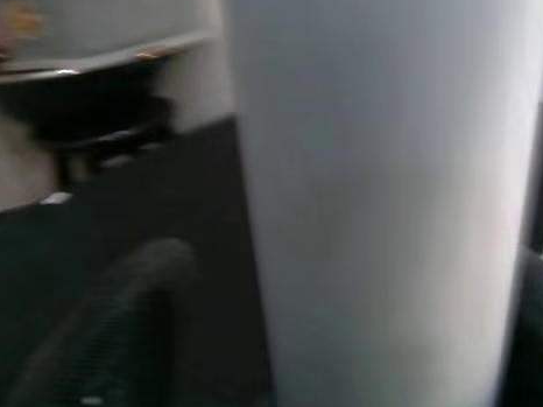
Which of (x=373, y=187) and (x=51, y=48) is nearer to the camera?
(x=373, y=187)

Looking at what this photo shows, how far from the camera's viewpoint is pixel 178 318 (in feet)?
0.29

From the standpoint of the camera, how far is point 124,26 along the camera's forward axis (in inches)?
33.42

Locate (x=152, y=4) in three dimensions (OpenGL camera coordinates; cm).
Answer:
(-21.6, 36.2, -85.1)

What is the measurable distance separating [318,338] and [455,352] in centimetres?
1.7

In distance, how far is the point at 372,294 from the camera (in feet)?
0.19

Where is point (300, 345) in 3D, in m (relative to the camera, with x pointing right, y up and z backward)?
(0.004, -0.020, -0.065)

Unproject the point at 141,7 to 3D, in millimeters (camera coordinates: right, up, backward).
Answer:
(-234, 354, -847)

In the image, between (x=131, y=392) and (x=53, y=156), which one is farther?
(x=53, y=156)

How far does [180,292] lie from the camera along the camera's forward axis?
88 millimetres

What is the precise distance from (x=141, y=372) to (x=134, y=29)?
888mm

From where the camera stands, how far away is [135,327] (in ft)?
0.23

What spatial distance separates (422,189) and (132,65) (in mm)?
921

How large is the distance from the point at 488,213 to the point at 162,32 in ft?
2.96

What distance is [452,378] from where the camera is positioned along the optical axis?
0.201 feet

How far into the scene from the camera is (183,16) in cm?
87.2

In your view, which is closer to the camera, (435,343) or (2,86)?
(435,343)

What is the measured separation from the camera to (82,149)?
89.2 centimetres

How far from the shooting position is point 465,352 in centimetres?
6.0
